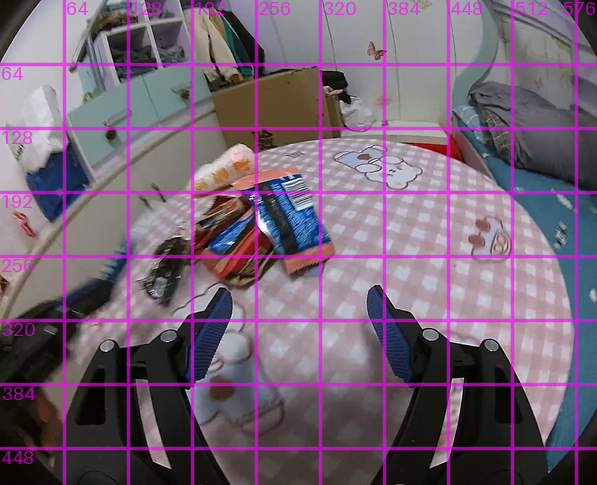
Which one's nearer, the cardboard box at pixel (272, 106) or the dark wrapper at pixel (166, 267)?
dark wrapper

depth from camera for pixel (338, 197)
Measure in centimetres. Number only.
25.3

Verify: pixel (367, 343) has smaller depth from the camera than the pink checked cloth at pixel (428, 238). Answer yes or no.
yes

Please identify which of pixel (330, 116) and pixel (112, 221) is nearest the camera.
pixel (112, 221)

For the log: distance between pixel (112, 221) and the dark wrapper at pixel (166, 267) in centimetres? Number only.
61.0

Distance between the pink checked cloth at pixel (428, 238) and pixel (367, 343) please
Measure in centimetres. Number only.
10.8

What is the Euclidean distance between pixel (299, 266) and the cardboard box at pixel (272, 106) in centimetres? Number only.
87.2

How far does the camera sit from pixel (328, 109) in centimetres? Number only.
113.3

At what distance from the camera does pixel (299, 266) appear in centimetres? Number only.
17.6

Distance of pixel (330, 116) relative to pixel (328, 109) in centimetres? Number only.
4.2

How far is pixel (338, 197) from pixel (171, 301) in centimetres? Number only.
20.8

